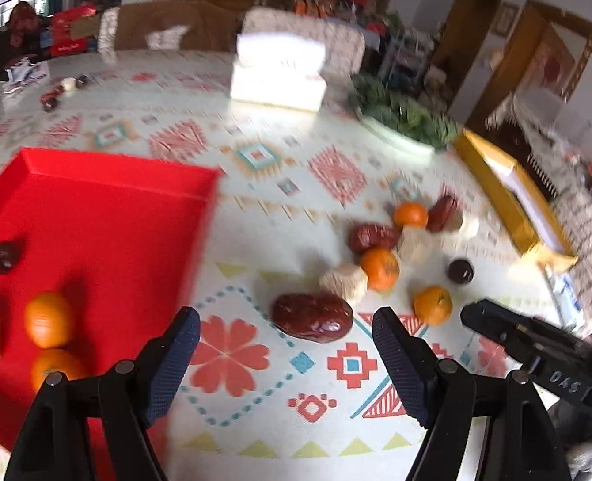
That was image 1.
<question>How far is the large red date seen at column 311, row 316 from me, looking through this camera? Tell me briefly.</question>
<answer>Roughly 15.7 centimeters from the viewpoint.</answer>
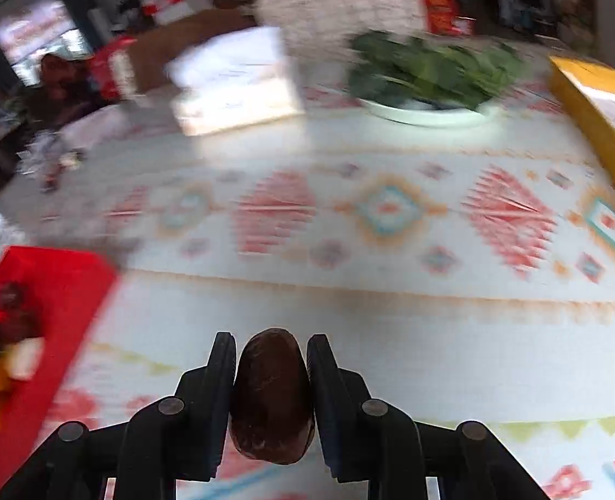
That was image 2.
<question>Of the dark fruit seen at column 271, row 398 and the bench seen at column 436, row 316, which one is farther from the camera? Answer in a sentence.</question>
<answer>The bench is further.</answer>
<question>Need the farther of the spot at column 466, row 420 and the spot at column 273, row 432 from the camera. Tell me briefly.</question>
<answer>Probably the spot at column 466, row 420.</answer>
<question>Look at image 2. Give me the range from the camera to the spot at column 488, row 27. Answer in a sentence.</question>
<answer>Its depth is about 244.8 centimeters.</answer>
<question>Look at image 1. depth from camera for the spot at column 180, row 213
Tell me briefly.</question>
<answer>Roughly 20.6 centimeters.</answer>
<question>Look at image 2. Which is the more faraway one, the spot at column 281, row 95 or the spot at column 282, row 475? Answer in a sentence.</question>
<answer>The farther one is the spot at column 281, row 95.</answer>
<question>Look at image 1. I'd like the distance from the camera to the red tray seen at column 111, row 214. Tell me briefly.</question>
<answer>18.6 centimeters from the camera.</answer>
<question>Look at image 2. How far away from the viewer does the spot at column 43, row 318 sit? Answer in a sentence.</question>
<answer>It's roughly 24.6 centimeters from the lens.</answer>
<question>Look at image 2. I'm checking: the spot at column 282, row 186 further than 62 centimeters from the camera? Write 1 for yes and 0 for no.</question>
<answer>0</answer>
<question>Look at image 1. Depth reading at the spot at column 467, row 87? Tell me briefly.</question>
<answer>Roughly 225.7 centimeters.</answer>
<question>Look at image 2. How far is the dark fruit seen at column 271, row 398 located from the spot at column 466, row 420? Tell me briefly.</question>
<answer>Best guess: 10.8 centimeters.</answer>
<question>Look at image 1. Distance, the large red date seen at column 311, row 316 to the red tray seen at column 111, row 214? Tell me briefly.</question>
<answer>About 17.6 centimeters, straight-line.</answer>
